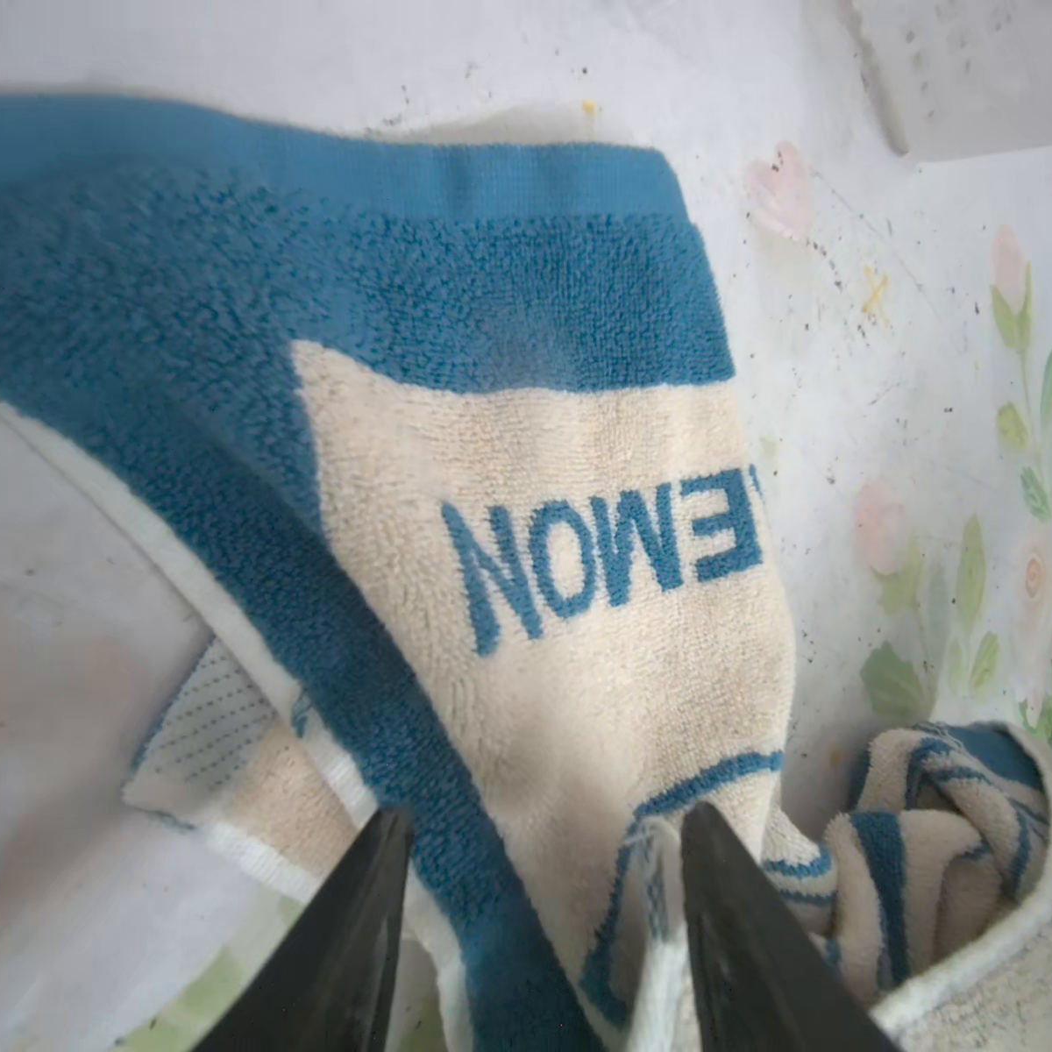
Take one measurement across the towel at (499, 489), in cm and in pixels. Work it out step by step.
Real span ≈ 14.8 cm
Edge pixels: (186, 685), (727, 347)
Apparent span = √((727 - 186)² + (685 - 347)²) = 638 px
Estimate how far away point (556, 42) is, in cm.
15.8
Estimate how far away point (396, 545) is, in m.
0.097
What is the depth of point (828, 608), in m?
0.224
